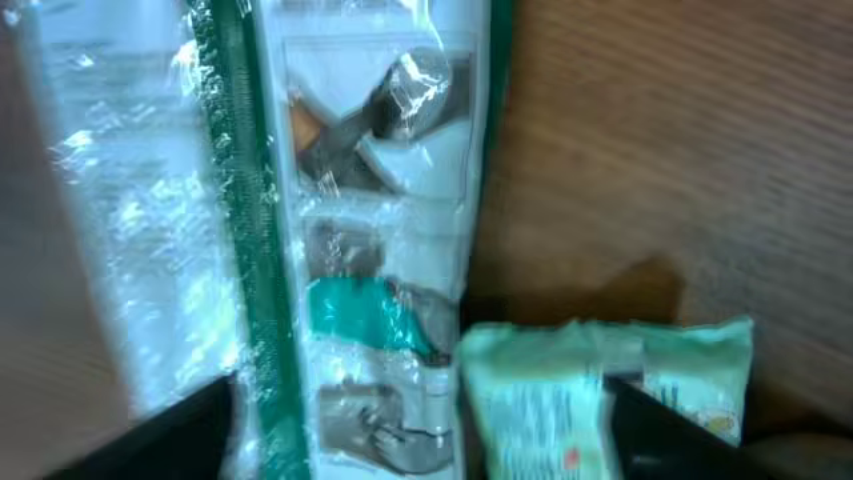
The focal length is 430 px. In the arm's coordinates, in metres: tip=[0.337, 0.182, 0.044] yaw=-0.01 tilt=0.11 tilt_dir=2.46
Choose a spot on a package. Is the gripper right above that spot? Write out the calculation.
Package: at (535, 368)
Going straight down, the gripper lands at: (433, 314)
Error right in the picture ≈ 0.031 m
Error up in the picture ≈ -0.015 m
Picture right, in the arm's axes = (cos(yaw), sin(yaw)) = (cos(-0.01), sin(-0.01)) = (1.000, -0.010)
Picture up, in the arm's axes = (-sin(yaw), cos(yaw)) = (0.010, 1.000)
Move = error right · picture right + error up · picture up = 0.031 · (1.000, -0.010) + (-0.015) · (0.010, 1.000) = (0.031, -0.015) m
Goal = tip + move = (0.337, 0.182) + (0.031, -0.015) = (0.368, 0.167) m
Distance to move = √(0.031² + (-0.015)²) = 0.034 m
Lined up (within 0.02 m)? 0.034 ≥ 0.02, so no
